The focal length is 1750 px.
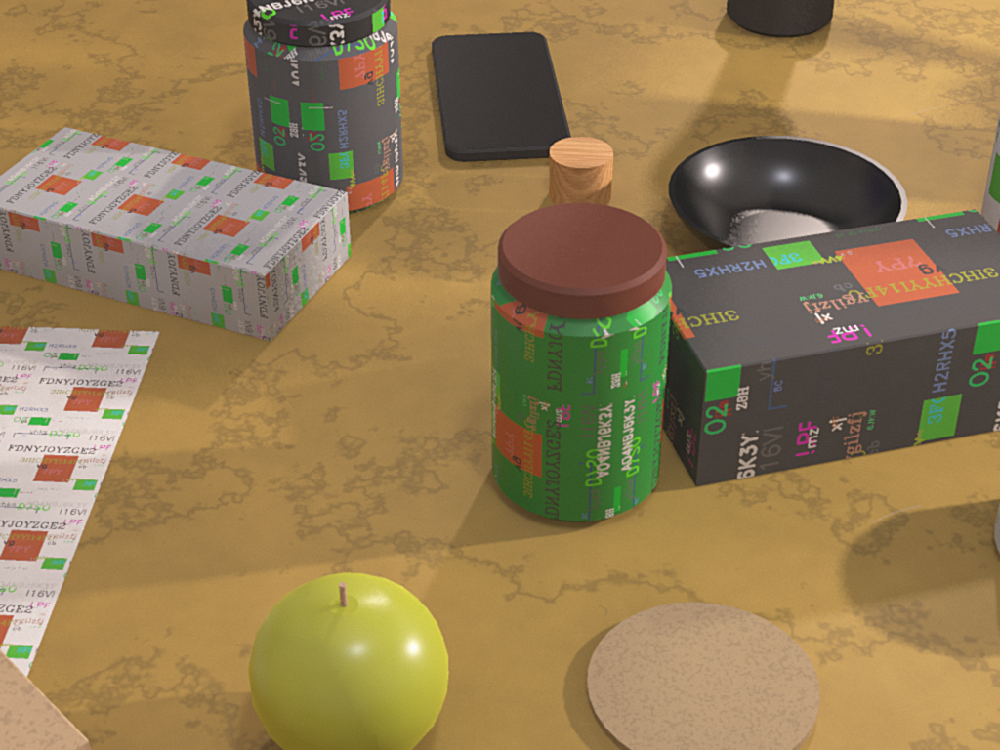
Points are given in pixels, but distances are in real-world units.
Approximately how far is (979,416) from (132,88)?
0.58 m

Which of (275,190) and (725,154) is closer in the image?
(275,190)

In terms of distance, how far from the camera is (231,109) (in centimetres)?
108.7

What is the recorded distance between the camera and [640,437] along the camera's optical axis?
754 millimetres

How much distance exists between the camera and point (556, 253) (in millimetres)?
723

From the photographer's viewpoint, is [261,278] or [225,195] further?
[225,195]

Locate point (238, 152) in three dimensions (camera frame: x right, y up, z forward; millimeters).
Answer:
(-155, 132, 1043)

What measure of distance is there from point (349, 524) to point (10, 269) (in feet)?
0.92

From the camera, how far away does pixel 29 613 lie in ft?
2.40

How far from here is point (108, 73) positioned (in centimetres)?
112.6

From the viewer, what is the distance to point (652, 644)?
71.1 centimetres

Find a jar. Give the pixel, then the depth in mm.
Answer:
(326,95), 933 mm

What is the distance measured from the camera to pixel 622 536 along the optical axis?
2.524 ft

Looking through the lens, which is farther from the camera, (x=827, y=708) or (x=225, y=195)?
(x=225, y=195)

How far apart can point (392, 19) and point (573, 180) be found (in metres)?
0.13

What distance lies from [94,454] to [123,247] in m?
0.13

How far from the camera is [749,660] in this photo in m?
0.70

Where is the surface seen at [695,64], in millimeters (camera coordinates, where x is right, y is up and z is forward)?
(127, 201, 1134)

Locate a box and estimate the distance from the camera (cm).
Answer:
(171, 231), 89.5 cm
